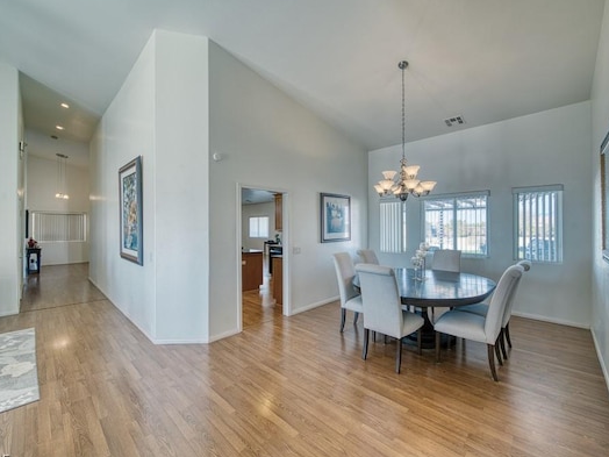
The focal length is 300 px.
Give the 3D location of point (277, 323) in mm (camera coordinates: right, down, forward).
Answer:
(-384, 1362, 4381)

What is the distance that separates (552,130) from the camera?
4.21m

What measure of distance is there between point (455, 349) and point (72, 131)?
8.91 metres

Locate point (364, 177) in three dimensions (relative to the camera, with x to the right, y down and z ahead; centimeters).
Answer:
(129, -110, 644)

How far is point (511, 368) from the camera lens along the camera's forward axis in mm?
2997

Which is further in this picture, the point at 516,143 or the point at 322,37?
the point at 516,143

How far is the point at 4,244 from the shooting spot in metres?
4.76

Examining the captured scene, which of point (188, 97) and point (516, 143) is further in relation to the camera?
point (516, 143)

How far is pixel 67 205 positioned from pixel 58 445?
1038 centimetres

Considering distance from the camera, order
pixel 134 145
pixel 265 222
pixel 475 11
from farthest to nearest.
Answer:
pixel 265 222, pixel 134 145, pixel 475 11

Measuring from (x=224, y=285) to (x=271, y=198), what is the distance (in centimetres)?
706

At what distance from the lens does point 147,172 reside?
12.6ft

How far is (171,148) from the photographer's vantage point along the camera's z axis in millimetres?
3630

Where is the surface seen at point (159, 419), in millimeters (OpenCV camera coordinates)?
(-1114, 1472, 2408)

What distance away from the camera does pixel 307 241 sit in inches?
200

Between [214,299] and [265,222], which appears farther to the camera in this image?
[265,222]

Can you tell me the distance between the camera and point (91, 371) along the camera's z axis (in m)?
3.09

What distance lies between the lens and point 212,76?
372 centimetres

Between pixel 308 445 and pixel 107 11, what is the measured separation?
4.53 meters

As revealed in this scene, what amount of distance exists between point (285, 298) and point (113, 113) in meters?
4.30

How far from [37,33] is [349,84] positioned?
155 inches

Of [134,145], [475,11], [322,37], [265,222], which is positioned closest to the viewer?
[475,11]

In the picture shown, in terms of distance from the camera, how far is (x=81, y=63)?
4.34 metres
